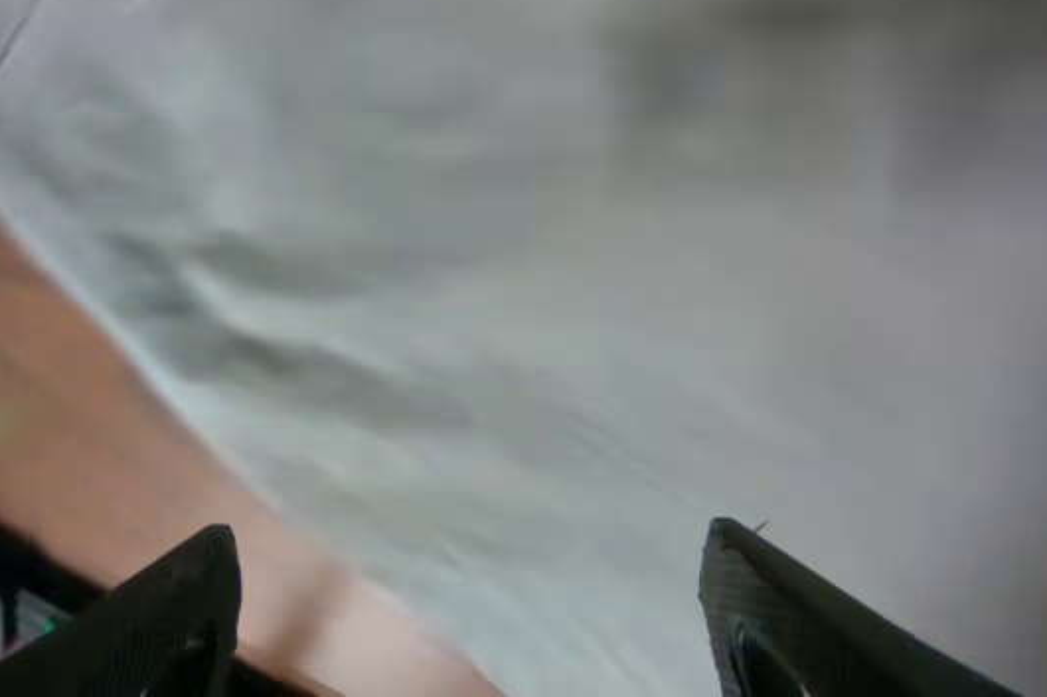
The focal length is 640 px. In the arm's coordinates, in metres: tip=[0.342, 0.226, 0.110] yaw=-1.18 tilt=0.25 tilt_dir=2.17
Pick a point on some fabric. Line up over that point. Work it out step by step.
Fabric: at (583, 265)
Going straight down, the gripper lands at: (564, 270)
Gap right in the picture ≈ 0.006 m
Gap up in the picture ≈ 0.002 m
Picture right, in the arm's axes = (cos(yaw), sin(yaw)) = (cos(-1.18), sin(-1.18)) = (0.381, -0.925)
Picture up, in the arm's axes = (-sin(yaw), cos(yaw)) = (0.925, 0.381)
Move = gap right * picture right + gap up * picture up = 0.006 * (0.381, -0.925) + 0.002 * (0.925, 0.381) = (0.004, -0.005) m
Target = tip + move = (0.342, 0.226) + (0.004, -0.005) = (0.346, 0.221) m
Length of the move = sqrt(0.004^2 + (-0.005)^2) = 0.006 m
Lined up before the move (within 0.02 m)? 0.006 < 0.02, so yes
